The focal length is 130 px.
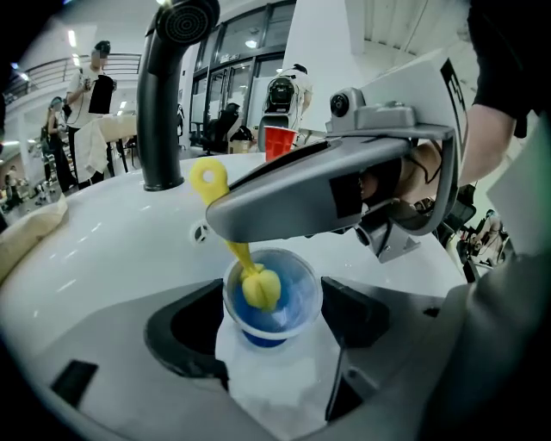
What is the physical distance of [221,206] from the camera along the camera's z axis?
0.074 meters

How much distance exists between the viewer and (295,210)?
0.227ft

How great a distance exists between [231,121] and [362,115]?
2522 mm

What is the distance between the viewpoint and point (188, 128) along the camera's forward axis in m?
3.557

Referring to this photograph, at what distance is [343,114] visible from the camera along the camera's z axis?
9.3 centimetres

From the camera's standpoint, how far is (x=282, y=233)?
0.075m

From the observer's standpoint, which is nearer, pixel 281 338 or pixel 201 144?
pixel 281 338

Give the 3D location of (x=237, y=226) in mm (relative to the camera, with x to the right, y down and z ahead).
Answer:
(-22, 5, 76)

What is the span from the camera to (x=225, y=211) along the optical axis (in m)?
0.073

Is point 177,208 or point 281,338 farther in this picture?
point 177,208

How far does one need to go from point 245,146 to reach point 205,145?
875 millimetres

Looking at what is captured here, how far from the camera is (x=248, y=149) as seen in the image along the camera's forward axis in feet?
6.042

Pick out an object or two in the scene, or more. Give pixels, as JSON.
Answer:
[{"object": "yellow brush", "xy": [258, 288]}, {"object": "small blue cup", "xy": [285, 301]}]

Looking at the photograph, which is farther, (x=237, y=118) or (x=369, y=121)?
(x=237, y=118)

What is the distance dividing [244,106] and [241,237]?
372.2 centimetres

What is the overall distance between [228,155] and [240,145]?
1.957 m

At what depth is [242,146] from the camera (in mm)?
1857

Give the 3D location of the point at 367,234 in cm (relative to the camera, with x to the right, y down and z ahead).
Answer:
(8.3, 1.5, 10.1)
